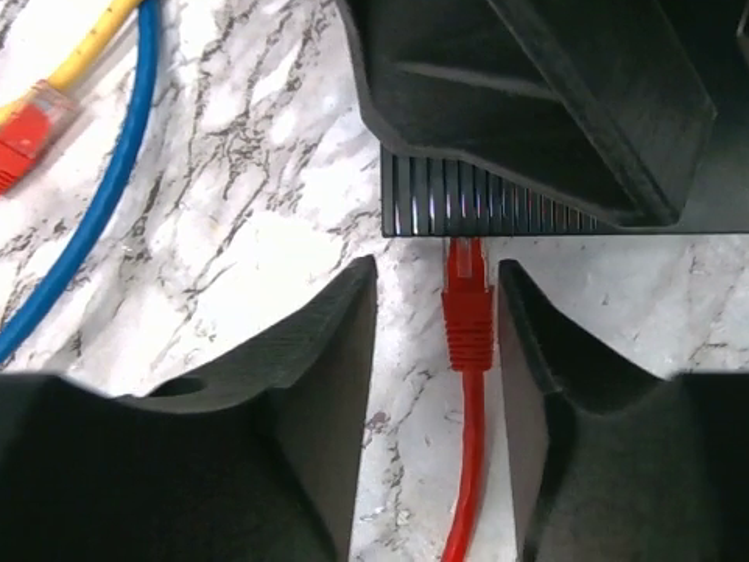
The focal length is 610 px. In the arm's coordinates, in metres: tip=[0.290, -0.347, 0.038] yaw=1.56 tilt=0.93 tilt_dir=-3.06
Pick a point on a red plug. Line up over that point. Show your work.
Red plug: pixel (11, 150)
Going straight down, the gripper lands at: (446, 268)
Offset right in the picture: about -0.127 m
Offset up in the picture: about 0.034 m
Picture right, in the arm's axes = (cos(yaw), sin(yaw)) = (cos(1.56), sin(1.56)) = (0.011, 1.000)
Picture up, in the arm's axes = (-sin(yaw), cos(yaw)) = (-1.000, 0.011)
Move = offset right * picture right + offset up * picture up = -0.127 * (0.011, 1.000) + 0.034 * (-1.000, 0.011) = (-0.035, -0.127) m
New position = tip + move = (0.290, -0.347) + (-0.035, -0.127) = (0.255, -0.474) m
Length of the move = sqrt((-0.035)^2 + (-0.127)^2) = 0.132 m
Lined up before the move (within 0.02 m)? 0.132 >= 0.02, so no
